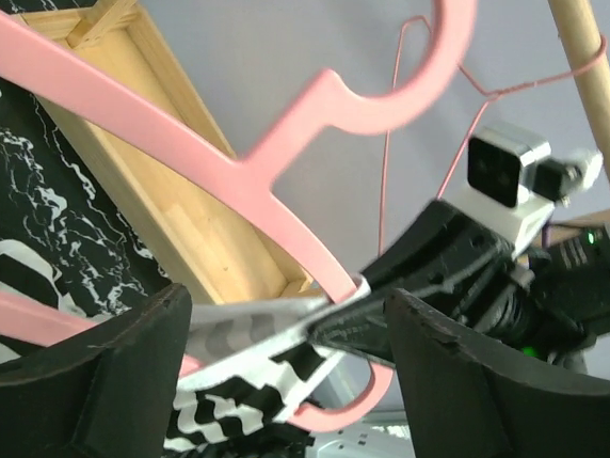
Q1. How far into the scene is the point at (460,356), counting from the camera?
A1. Approx. 88 mm.

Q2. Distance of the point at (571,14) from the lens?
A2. Approx. 392 mm.

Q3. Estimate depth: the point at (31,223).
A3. Approx. 485 mm.

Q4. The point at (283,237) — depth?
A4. Approx. 191 mm.

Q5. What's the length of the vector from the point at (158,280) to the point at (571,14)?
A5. Approx. 577 mm.

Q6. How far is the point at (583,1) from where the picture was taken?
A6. Approx. 387 mm.

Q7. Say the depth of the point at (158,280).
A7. Approx. 604 mm.

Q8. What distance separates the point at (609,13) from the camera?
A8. Approx. 513 mm.

